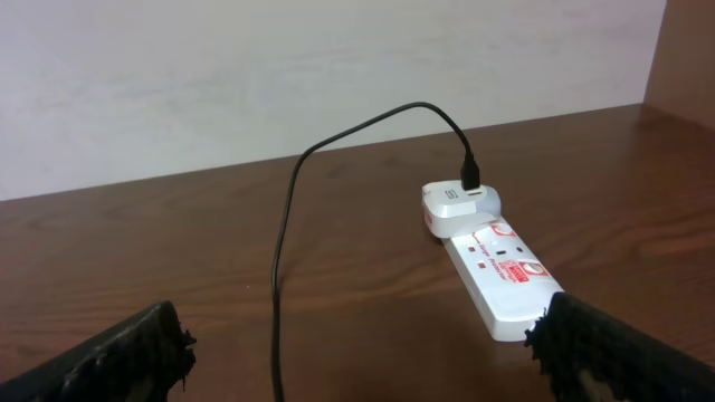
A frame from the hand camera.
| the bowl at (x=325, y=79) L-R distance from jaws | Not in frame. |
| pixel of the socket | (x=503, y=268) |
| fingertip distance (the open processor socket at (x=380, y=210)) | No open processor socket in this image. |
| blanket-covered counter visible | No. |
